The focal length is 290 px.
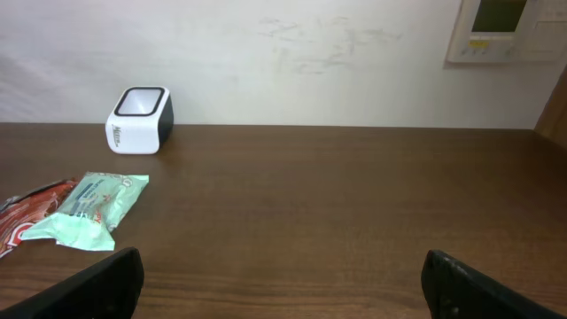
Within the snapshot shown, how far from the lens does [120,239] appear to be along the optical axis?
331 mm

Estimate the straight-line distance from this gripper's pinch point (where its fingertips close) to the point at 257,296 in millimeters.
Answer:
202

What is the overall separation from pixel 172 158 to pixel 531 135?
74.5 cm

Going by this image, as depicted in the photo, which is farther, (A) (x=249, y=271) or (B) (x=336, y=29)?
(B) (x=336, y=29)

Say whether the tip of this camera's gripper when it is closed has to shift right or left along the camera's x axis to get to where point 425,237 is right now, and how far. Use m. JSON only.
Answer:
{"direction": "right", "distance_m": 0.174}

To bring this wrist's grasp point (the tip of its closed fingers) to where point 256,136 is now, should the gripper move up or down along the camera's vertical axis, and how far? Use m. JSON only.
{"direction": "up", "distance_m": 0.078}

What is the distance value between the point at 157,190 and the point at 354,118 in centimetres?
42.5

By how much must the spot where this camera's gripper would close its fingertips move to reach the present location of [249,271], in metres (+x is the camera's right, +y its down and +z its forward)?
(-0.032, 0.082, 0.200)

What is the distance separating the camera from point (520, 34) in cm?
54.3

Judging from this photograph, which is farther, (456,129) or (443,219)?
(456,129)

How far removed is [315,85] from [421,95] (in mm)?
226

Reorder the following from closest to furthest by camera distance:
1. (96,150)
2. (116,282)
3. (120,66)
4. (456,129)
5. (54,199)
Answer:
1. (116,282)
2. (54,199)
3. (96,150)
4. (120,66)
5. (456,129)

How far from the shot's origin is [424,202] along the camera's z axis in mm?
403

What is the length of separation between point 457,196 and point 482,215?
0.044m

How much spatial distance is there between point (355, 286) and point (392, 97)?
445 mm

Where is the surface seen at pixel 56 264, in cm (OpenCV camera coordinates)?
(-23.6, 11.1, 29.8)

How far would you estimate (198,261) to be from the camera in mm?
306

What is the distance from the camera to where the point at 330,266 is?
30.3 cm

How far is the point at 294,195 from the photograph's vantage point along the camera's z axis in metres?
0.413

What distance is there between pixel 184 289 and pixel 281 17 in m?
0.474

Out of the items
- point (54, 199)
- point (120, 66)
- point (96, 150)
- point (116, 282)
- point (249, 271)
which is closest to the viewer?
point (116, 282)

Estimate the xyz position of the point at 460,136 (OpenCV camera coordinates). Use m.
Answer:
(0.380, -0.046, 0.605)

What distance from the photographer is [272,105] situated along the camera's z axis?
61.5cm

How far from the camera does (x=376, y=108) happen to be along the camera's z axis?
62.0 cm

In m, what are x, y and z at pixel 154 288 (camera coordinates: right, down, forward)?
(-0.122, 0.126, 0.276)

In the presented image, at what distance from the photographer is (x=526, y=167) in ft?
1.628
